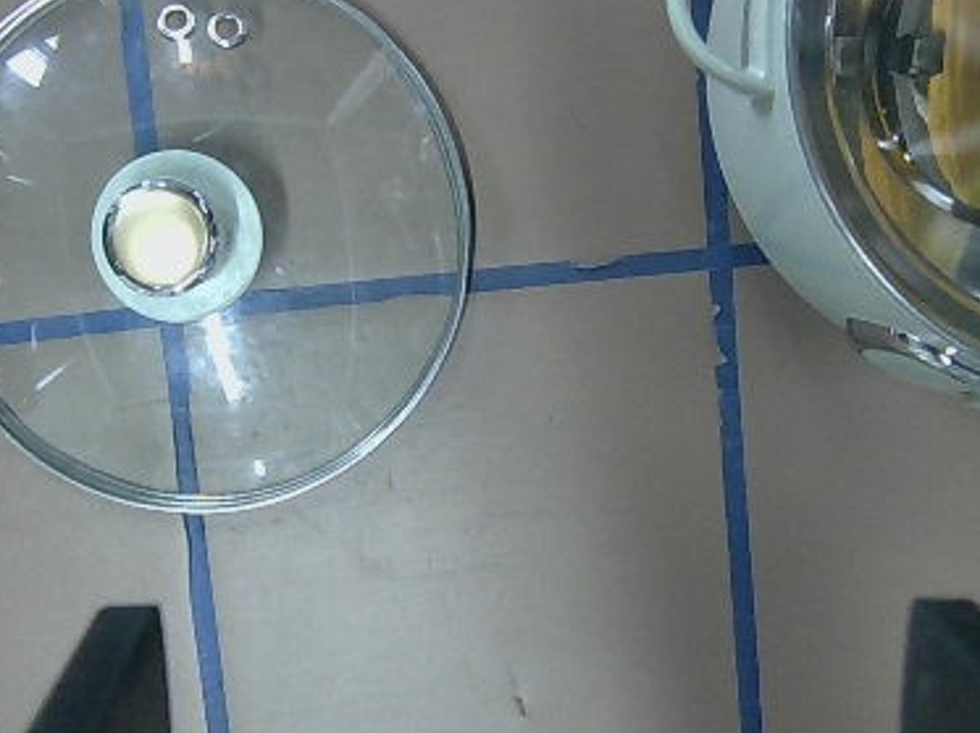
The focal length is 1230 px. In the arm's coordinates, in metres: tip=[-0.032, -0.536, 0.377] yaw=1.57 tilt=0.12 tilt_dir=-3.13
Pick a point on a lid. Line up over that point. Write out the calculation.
Lid: at (193, 229)
Where the gripper would land: (492, 354)
Gap right in the image ≈ -0.113 m
Gap up in the image ≈ 0.055 m
Image right, in the arm's axes = (cos(yaw), sin(yaw)) = (cos(1.57), sin(1.57)) = (0.001, 1.000)
Image up, in the arm's axes = (-sin(yaw), cos(yaw)) = (-1.000, 0.001)
Move = gap right · image right + gap up · image up = -0.113 · (0.001, 1.000) + 0.055 · (-1.000, 0.001) = (-0.055, -0.113) m
New position = tip + move = (-0.032, -0.536) + (-0.055, -0.113) = (-0.087, -0.649) m
Distance to move = √((-0.055)² + (-0.113)²) = 0.126 m
Lined up already (within 0.02 m)? 0.126 ≥ 0.02, so no
